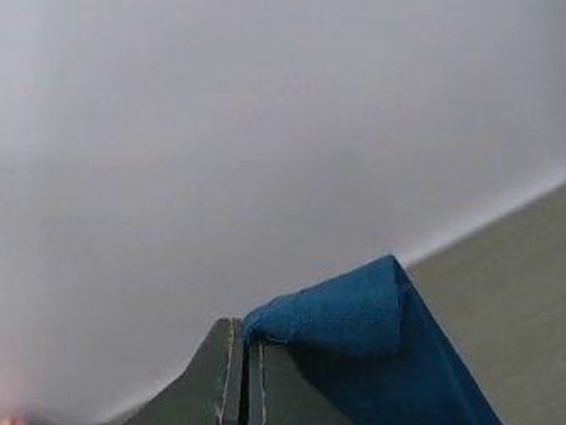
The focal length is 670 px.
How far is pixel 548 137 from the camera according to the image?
0.75 m

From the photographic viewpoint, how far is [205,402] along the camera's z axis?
0.09m

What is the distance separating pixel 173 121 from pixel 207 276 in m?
0.23

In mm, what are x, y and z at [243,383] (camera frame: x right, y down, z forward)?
(-6, 27, 103)

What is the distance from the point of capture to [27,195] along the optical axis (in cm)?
69.0

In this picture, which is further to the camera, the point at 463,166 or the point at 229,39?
the point at 463,166

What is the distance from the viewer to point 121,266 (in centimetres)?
77.8

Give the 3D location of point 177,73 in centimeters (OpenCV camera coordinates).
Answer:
(-10.0, -13.0, 62.8)

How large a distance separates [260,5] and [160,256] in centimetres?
31.9

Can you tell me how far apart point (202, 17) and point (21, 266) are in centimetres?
36.5

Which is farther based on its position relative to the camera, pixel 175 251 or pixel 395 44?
pixel 175 251

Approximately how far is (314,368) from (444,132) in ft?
2.05

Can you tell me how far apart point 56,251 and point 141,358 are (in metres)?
0.22

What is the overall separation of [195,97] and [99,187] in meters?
0.15

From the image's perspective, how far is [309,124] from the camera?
0.69 metres

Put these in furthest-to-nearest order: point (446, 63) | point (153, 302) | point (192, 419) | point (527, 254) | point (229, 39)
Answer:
1. point (153, 302)
2. point (527, 254)
3. point (446, 63)
4. point (229, 39)
5. point (192, 419)

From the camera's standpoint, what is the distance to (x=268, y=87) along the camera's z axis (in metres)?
0.65

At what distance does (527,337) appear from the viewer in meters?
0.67

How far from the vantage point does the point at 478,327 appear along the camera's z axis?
704 millimetres

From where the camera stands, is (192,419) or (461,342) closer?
(192,419)

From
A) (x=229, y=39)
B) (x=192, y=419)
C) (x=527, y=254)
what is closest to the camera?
(x=192, y=419)

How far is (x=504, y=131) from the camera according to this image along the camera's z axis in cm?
73.5

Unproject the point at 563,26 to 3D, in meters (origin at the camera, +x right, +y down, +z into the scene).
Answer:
(0.272, -0.180, 0.662)
